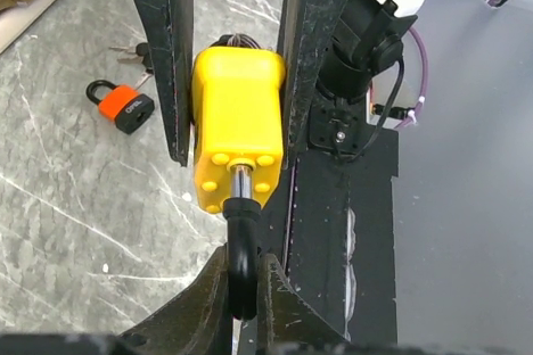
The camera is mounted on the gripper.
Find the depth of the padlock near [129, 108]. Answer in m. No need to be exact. 0.46 meters
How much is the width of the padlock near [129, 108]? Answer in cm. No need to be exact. 4 centimeters
